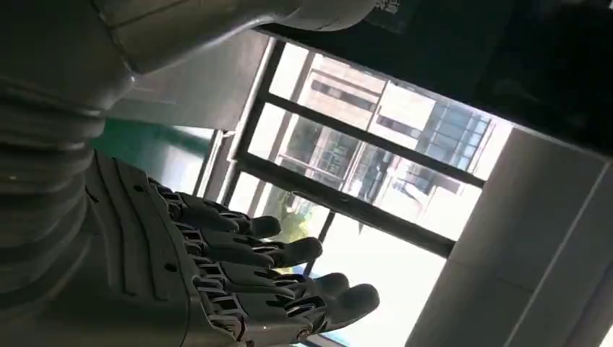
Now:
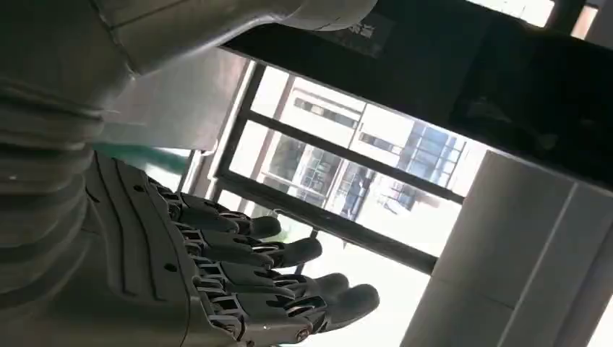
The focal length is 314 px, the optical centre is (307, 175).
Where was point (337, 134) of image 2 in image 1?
[355, 116]
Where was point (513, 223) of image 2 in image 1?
[535, 208]
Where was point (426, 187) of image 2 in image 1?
[445, 171]
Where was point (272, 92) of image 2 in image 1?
[290, 75]
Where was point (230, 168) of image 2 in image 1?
[249, 150]
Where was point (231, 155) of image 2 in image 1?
[250, 137]
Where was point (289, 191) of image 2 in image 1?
[306, 174]
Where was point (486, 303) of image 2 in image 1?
[503, 288]
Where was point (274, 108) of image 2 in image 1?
[291, 90]
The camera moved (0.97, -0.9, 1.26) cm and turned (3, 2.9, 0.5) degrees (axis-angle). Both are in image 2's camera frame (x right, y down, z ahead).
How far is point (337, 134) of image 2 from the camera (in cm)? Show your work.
Same point in image 1: (355, 116)
Lens distortion: small
Without the rotation = (355, 116) rotated by (-3, -2.9, -0.5) degrees = (338, 133)
Parallax in x = 338 - 337 = 1 px, too small to triangulate
Depth by eye: about 291.3 cm
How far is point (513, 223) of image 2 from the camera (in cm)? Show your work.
Same point in image 1: (535, 208)
Lens distortion: small
Without the rotation = (535, 208) rotated by (-3, -2.9, -0.5) degrees = (513, 221)
Parallax in y = 221 - 223 = -2 px, too small to triangulate
Depth by eye: about 237.6 cm
